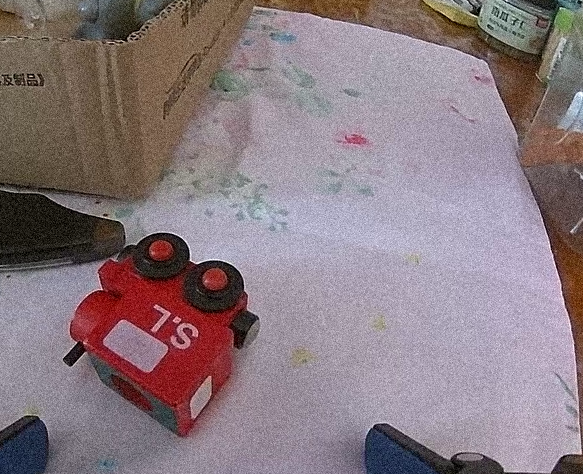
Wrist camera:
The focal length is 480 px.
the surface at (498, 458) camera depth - 15.1 cm
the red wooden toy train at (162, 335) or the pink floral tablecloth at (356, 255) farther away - the pink floral tablecloth
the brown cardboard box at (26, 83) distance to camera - 15.8 cm
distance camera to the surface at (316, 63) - 32.6 cm
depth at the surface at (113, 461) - 12.9 cm
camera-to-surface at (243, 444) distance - 14.1 cm
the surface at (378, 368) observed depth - 16.8 cm
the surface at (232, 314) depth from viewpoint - 14.6 cm
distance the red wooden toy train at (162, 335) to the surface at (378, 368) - 7.9 cm
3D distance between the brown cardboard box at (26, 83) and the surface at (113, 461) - 13.8 cm
